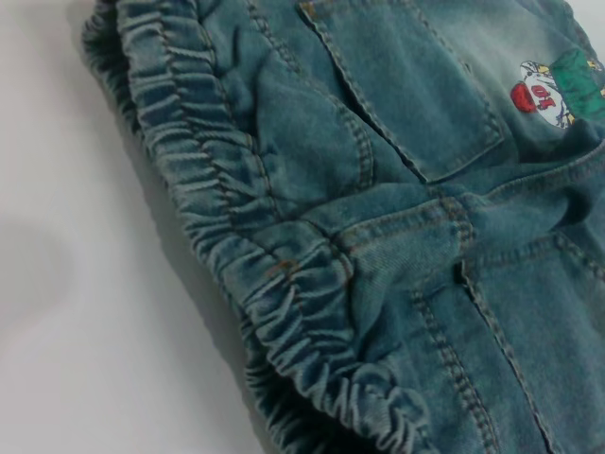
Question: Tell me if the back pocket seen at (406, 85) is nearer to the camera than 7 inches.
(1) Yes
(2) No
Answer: 2

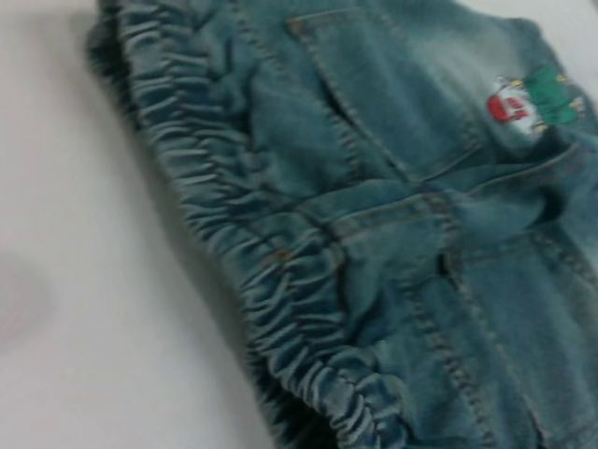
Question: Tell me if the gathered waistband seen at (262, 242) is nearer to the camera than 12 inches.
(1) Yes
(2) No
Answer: 1

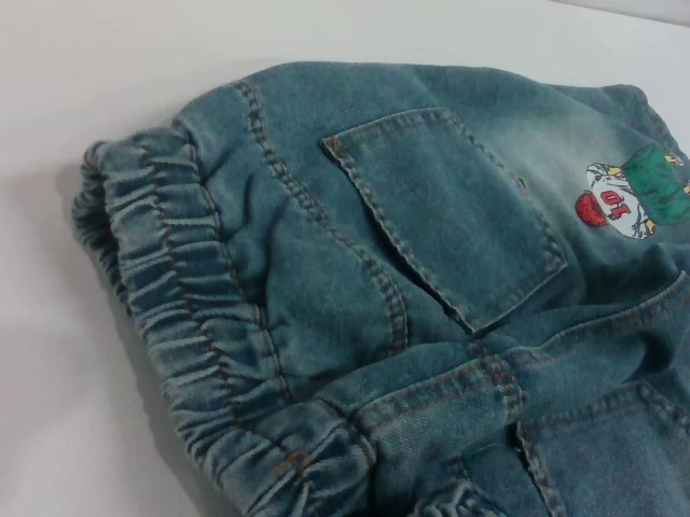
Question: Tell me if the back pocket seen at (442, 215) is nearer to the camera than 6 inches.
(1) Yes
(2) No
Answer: 2

